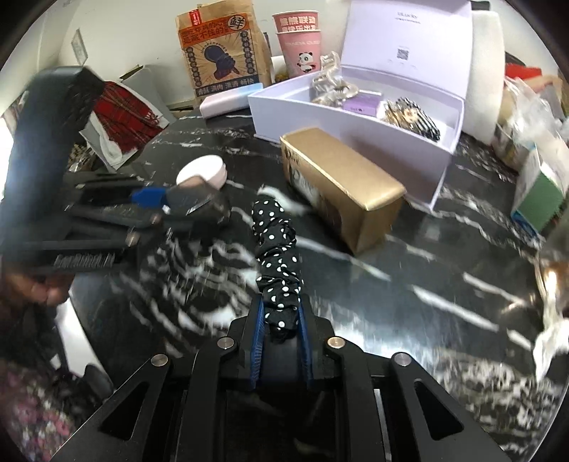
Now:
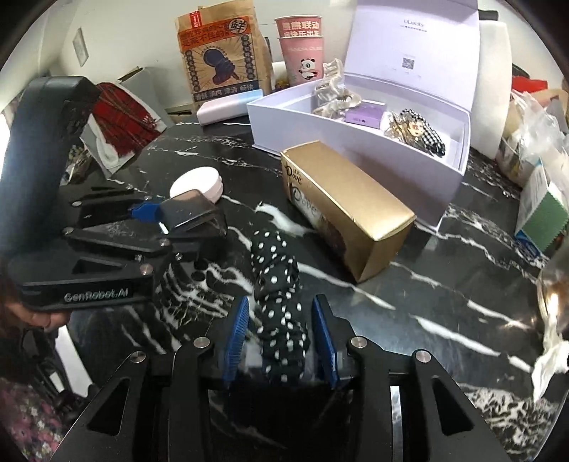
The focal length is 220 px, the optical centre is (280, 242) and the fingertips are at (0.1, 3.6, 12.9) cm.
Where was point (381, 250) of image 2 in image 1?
[374, 221]
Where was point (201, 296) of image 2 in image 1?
[207, 271]
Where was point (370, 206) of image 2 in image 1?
[363, 181]
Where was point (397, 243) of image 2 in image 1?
[390, 217]
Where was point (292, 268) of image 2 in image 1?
[288, 227]
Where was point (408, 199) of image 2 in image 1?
[403, 178]
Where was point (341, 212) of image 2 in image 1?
[335, 187]
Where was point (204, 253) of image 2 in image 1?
[210, 230]
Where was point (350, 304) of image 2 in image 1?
[348, 275]
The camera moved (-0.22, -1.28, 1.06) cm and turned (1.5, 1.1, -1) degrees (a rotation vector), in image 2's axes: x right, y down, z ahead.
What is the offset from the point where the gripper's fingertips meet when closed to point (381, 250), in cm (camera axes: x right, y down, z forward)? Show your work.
Match in image 1: (374, 221)
Lens distortion: too large to triangulate
Depth: about 11.0 cm
Right of the camera: about 5.5 cm
Down from the camera: about 0.4 cm
From the fingertips = (right, down, depth) - fingertips = (5.5, 0.4, 11.0) - (0.1, 3.6, 12.9) = (5.4, -3.2, -1.9) cm
Between the fingers? no
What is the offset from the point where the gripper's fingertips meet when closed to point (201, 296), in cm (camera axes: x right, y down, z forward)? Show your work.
Match in image 1: (207, 271)
Lens distortion: too large to triangulate
Depth: about 14.5 cm
Right of the camera: about -5.6 cm
Down from the camera: about 3.8 cm
From the fingertips = (right, down, depth) - fingertips = (-5.6, 3.8, 14.5) - (0.1, 3.6, 12.9) = (-5.7, 0.2, 1.6) cm
Between the fingers? no
